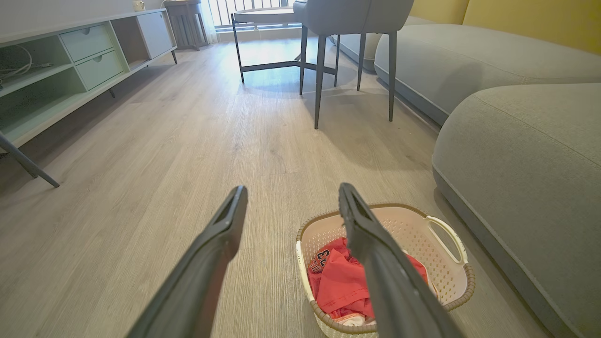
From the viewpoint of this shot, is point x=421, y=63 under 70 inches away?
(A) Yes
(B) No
(A) Yes
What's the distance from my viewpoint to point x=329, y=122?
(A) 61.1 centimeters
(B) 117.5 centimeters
(B) 117.5 centimeters
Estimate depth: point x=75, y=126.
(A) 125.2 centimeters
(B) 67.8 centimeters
(A) 125.2 centimeters
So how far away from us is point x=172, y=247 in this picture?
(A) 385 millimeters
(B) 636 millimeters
(B) 636 millimeters
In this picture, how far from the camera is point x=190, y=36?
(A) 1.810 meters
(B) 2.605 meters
(B) 2.605 meters
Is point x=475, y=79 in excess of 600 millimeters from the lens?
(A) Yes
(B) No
(A) Yes
